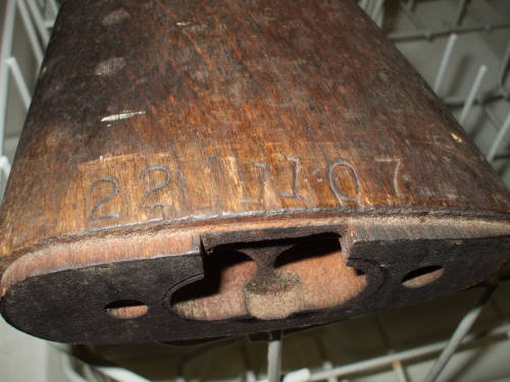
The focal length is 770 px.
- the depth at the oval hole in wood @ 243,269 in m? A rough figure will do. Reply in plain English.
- That's 0.21 m.
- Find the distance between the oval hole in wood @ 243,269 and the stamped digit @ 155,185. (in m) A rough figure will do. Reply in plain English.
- Looks like 0.06 m.
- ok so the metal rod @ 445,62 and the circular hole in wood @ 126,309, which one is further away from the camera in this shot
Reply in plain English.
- The farther one is the metal rod.
